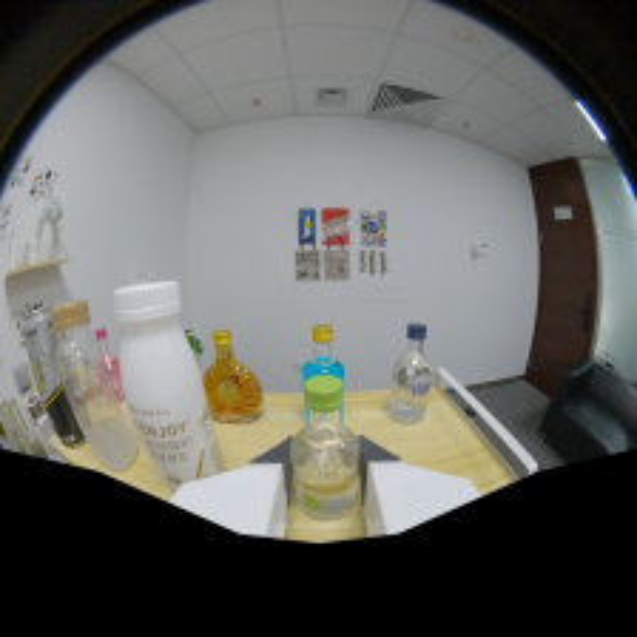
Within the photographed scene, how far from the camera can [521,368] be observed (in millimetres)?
2134

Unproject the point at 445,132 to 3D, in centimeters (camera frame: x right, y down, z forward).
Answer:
(119.3, -177.9, 157.3)

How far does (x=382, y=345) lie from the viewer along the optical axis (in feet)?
6.614

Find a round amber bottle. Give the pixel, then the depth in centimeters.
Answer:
(231,388), 22.0 centimeters

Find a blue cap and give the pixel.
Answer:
[416, 331]

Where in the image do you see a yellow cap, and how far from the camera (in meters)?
[322, 334], 0.211 meters

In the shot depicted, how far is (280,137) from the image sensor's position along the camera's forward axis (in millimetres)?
1619

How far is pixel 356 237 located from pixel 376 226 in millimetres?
187

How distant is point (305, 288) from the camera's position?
190.0 centimetres

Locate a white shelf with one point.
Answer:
(38, 265)

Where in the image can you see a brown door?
(561, 271)

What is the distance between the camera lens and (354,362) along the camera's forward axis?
6.705ft

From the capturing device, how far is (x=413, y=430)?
216mm

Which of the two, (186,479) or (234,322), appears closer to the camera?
(186,479)

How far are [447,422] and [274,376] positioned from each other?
1947 millimetres

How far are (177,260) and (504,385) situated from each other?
11.285ft

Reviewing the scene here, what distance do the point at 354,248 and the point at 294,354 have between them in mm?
967

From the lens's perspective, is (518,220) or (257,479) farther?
(518,220)

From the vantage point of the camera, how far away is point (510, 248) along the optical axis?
6.009ft

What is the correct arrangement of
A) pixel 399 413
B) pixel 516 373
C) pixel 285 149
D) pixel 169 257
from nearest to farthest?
pixel 399 413 < pixel 169 257 < pixel 285 149 < pixel 516 373

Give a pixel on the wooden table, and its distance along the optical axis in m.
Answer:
(456,427), 0.208 m

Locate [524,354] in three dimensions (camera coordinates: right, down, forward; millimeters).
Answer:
(2374, 390, 2093)

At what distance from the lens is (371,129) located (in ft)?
5.268
